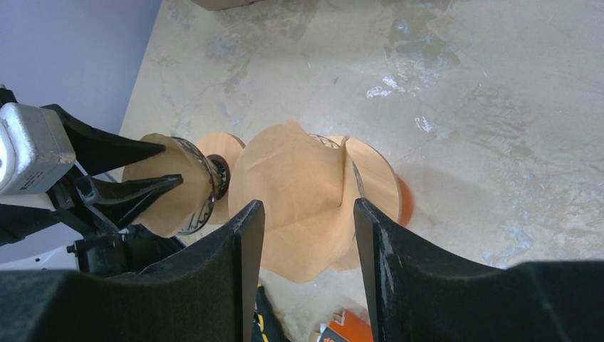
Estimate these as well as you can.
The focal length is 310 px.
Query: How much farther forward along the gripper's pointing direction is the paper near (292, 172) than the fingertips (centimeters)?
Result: 6.0cm
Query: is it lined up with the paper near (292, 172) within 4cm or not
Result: Yes
